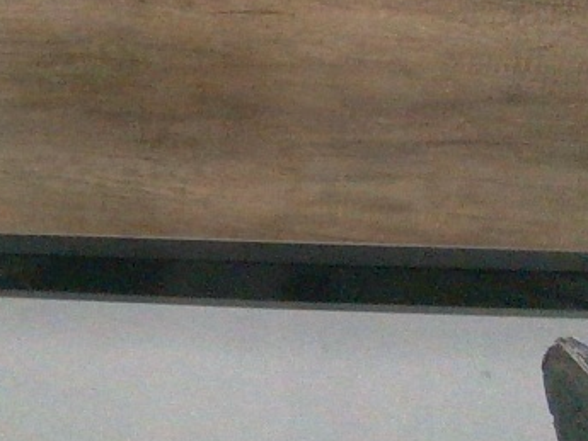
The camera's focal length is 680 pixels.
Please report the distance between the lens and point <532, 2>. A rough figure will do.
around 68 centimetres

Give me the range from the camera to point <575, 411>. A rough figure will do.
around 10 centimetres

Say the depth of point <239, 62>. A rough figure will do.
around 69 centimetres

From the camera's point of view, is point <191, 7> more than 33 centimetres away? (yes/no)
yes

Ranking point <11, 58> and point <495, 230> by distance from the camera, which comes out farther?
point <495, 230>

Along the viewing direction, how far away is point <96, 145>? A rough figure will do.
around 73 centimetres

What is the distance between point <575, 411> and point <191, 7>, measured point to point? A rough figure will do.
around 62 centimetres

